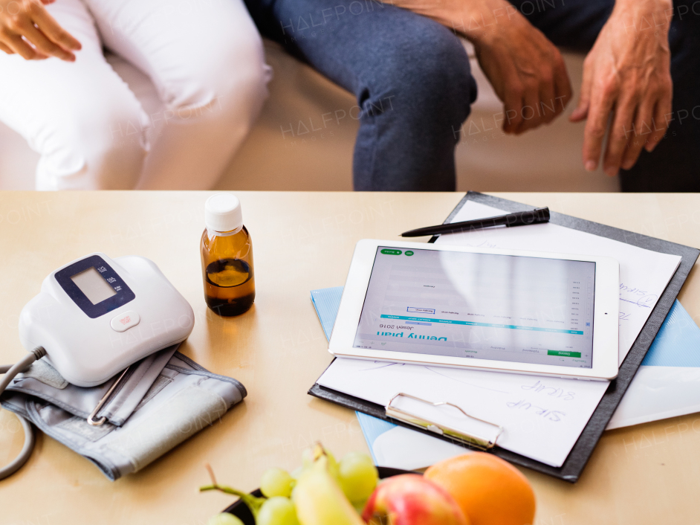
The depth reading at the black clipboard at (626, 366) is 31 in.
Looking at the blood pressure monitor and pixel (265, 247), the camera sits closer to the blood pressure monitor.
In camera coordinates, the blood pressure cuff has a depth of 30 in.
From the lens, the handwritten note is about 30 in away.
